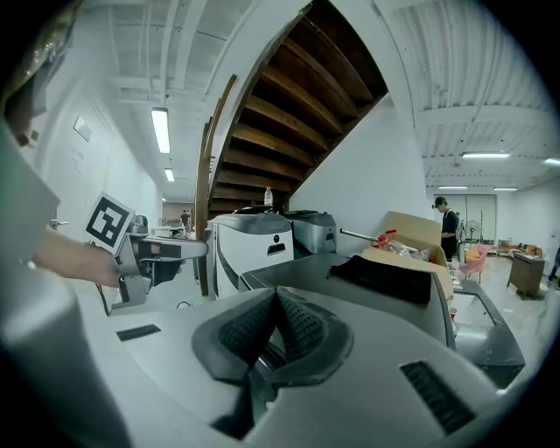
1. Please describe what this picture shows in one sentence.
A wide-angle view from a gripper shows a large white-walled indoor space with a wooden staircase, an open cardboard box, a black cloth on a dark surface, and a hand holding a device with a square marker at the left.
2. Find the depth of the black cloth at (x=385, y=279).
0.36 meters.
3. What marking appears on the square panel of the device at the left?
A black-and-white fiducial marker pattern
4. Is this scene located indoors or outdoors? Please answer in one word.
Indoors
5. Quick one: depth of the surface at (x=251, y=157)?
1.33 meters.
